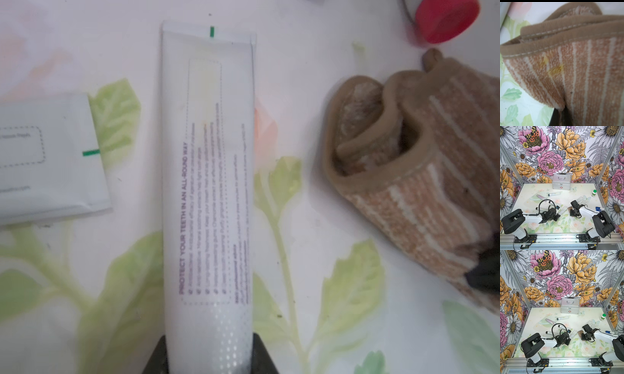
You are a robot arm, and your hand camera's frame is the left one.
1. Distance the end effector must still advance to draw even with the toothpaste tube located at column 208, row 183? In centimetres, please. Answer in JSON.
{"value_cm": 3.1}
